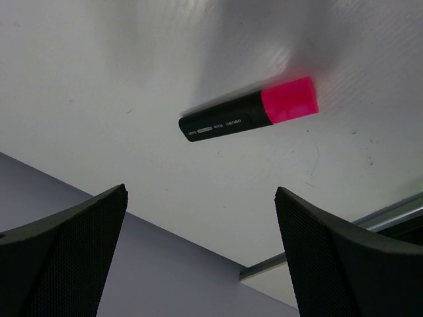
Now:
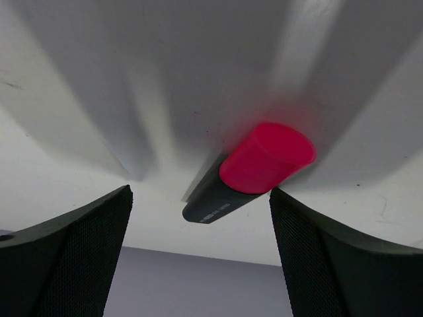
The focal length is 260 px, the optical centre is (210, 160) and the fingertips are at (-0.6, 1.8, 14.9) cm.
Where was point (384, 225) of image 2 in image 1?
[310, 189]
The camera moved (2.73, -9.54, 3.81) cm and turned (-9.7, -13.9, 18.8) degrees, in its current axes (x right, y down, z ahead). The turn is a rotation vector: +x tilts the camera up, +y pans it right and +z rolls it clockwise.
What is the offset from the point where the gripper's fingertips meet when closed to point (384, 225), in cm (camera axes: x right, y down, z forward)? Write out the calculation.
Match in image 1: (310, 189)
Lens distortion: small
Without the rotation = (310, 189) rotated by (9.7, 13.9, -18.8) degrees = (389, 96)
Shift in y = 96 - 225 = -129 px
Pixels from centre = 96 - 160 = -64 px
Depth = (focal length * move down - pixels from centre * move ahead) / shift = (260 * (-9.54) - (-64) * 3.81) / (-129) = (-2480.4 - (-243.84)) / (-129) = -2236.56 / (-129) = 17.3 cm
Right of the camera: about 11.7 cm
Down from the camera: about 4.4 cm
From the fingertips = (right, down, depth) - fingertips = (11.7, 4.4, 17.3) - (-0.6, 1.8, 14.9) = (12.3, 2.6, 2.4) cm
Would the fingertips close on that exact spot? no
